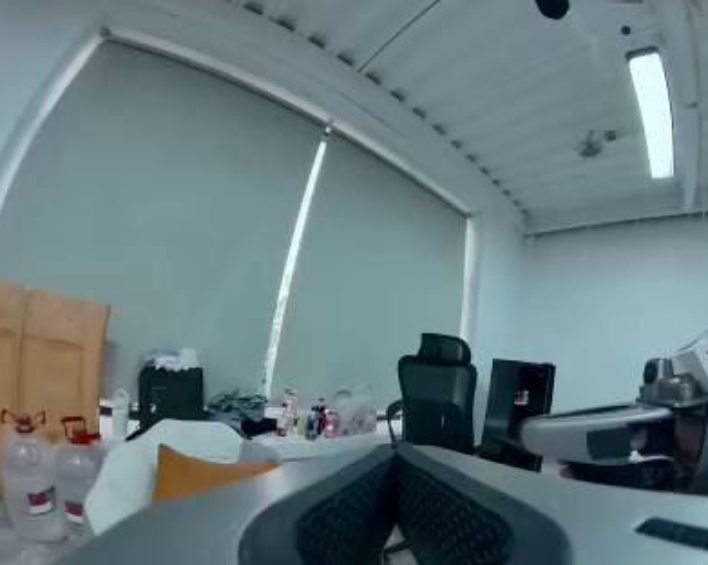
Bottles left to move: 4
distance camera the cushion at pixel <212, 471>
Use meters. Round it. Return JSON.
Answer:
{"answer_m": 0.9}
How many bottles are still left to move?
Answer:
There are 4 bottles left to move.
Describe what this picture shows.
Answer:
It shows a room seen from low down, with large grey blinds over the windows, a black office chair, assorted items along the window side, and dark gripper fingers in the foreground.
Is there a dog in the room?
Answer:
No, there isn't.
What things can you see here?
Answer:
I can see large plastic bottles, a white seat with an orange cushion, a black office chair, window blinds, a ceiling light, a brown panel and part of a robot arm.
